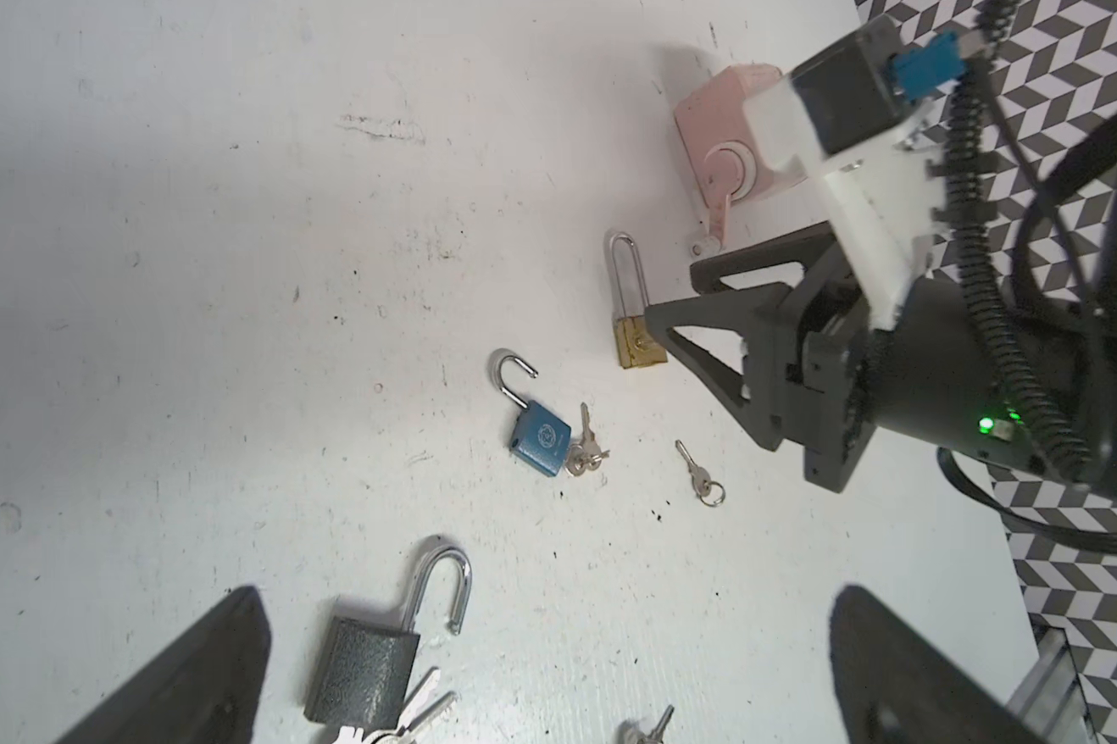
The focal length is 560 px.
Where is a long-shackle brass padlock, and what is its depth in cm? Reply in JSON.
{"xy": [630, 323], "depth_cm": 31.0}
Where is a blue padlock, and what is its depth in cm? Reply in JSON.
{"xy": [540, 440], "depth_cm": 25.9}
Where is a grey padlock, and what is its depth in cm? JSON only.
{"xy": [365, 662], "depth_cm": 19.5}
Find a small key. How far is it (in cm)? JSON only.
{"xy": [704, 482], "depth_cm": 32.5}
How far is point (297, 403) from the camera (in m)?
0.213
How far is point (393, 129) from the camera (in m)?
0.266
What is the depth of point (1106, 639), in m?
0.552
